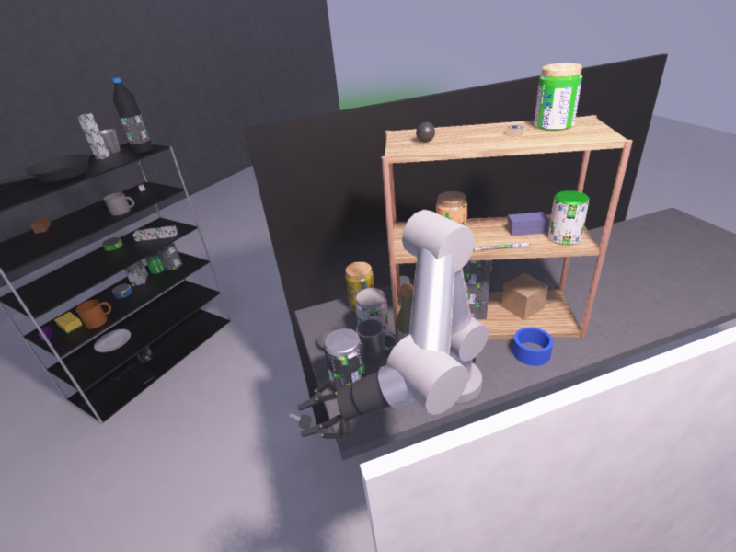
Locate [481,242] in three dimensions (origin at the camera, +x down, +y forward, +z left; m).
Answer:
(-0.083, 1.079, -0.282)

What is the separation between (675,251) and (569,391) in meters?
1.193

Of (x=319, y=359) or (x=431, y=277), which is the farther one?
(x=319, y=359)

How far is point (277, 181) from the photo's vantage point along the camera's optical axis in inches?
52.56

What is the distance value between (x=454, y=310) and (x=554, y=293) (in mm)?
569

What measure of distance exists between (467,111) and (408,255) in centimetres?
64.8

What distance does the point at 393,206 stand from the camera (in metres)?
1.179

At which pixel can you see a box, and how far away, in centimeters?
(524, 295), 116.1 centimeters

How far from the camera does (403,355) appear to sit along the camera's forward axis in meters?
0.684

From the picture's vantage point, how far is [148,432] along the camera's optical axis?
1.995 meters

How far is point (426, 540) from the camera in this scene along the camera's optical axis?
0.584 metres

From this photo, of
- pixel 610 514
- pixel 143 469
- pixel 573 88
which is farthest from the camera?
pixel 143 469

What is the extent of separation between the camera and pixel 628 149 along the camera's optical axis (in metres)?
0.864

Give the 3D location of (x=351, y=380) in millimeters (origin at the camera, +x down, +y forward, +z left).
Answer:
(244, 1018, 38)

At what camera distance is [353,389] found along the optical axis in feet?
2.359

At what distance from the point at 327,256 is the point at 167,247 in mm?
1182

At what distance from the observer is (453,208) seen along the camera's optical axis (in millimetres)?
1073

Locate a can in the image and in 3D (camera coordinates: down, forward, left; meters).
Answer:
[568,217], at (-0.133, 0.989, -0.455)

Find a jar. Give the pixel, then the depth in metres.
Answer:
(344,356), 0.980 metres

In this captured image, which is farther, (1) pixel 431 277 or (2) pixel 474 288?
(2) pixel 474 288
